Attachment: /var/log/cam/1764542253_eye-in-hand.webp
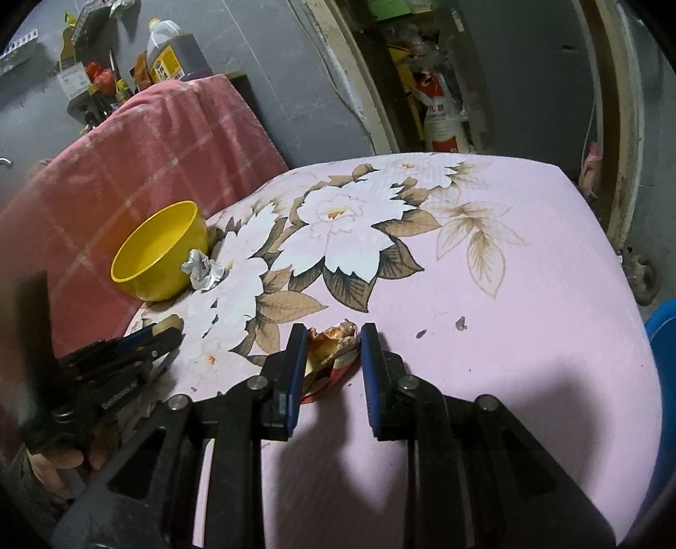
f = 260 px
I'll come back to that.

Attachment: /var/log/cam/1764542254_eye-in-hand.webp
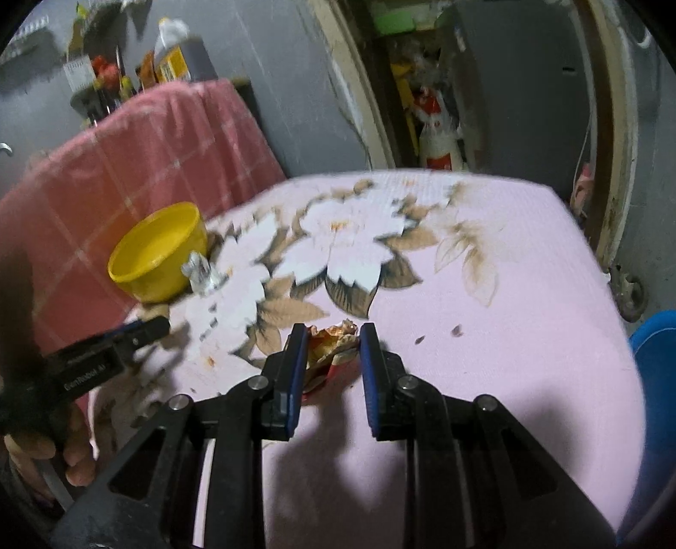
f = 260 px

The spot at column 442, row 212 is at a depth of 17.2 cm.
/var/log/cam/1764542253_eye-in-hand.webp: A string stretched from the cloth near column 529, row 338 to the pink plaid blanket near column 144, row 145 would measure 45.8 cm.
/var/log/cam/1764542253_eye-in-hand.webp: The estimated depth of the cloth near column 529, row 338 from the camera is 8.3 cm.
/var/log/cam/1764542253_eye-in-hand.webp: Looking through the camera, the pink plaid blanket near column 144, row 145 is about 27.1 cm away.
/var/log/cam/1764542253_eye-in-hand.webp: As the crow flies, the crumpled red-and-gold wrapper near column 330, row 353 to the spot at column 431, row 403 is 5.9 cm.
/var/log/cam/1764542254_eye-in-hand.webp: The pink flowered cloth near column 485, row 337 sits 10.5 cm from the camera.
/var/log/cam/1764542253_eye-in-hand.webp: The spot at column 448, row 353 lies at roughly 9.9 cm from the camera.
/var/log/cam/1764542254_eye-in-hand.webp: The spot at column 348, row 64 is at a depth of 42.7 cm.
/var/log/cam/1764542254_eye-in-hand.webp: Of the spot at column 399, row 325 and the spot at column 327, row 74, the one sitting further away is the spot at column 327, row 74.
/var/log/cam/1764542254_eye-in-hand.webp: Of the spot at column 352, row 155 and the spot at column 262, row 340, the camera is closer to the spot at column 262, row 340.
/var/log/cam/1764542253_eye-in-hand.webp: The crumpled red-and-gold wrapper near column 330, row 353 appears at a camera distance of 11.8 cm.
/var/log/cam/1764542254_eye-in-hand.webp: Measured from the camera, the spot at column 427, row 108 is 113.1 cm away.
